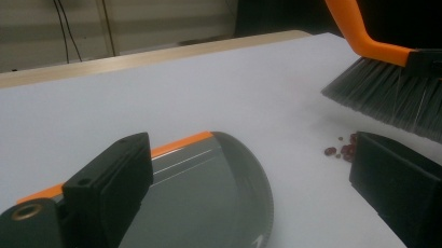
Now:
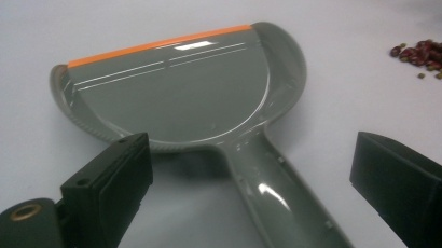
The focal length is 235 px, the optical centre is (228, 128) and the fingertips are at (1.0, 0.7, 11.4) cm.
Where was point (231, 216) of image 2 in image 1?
out of view
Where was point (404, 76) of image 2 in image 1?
[345, 170]
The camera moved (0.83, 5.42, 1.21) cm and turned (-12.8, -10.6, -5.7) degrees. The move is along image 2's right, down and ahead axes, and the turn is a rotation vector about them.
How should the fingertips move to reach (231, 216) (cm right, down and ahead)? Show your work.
Match in image 1: out of view, so can't triangulate
Depth ~ 13.2 cm
Right of the camera = (x - centre x) * depth / focal length = (231 - 228) * 13.2 / 235 = 0.2 cm
Down from the camera = (y - centre y) * depth / focal length = (216 - 128) * 13.2 / 235 = 4.9 cm
Offset = (right, down, depth) - fingertips = (0.2, 4.9, 13.2) - (1.0, 0.7, 11.4) = (-0.8, 4.2, 1.8) cm
Would the fingertips close on that exact spot? no
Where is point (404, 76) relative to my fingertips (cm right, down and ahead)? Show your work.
Match in image 1: (345, 170)
Lens distortion: small
With the camera's turn undone = (345, 170) rotated by (12.8, 10.6, 5.7) degrees = (399, 134)
Parallax in y = 134 - 76 = 58 px
Pixels from centre = 134 - 128 = 6 px
Depth = (focal length * move down - pixels from centre * move ahead) / parallax = (235 * 5.42 - 6 * 1.21) / 58 = (1273.7 - 7.26) / 58 = 1266.44 / 58 = 21.8 cm
Right of the camera ~ 16.6 cm
Down from the camera ~ -4.9 cm
Offset = (right, down, depth) - fingertips = (16.6, -4.9, 21.8) - (1.0, 0.7, 11.4) = (15.6, -5.6, 10.4) cm
Would the fingertips close on that exact spot? no
